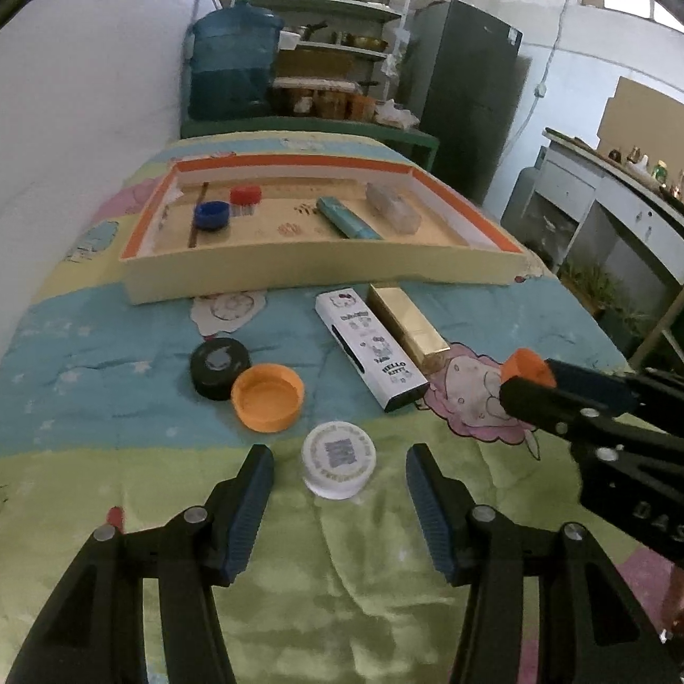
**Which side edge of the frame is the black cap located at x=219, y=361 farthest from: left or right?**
right

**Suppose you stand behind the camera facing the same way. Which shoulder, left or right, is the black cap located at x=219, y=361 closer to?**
left

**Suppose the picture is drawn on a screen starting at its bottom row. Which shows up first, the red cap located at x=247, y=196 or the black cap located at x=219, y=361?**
the black cap

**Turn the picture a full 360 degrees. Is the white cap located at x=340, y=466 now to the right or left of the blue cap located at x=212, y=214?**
right

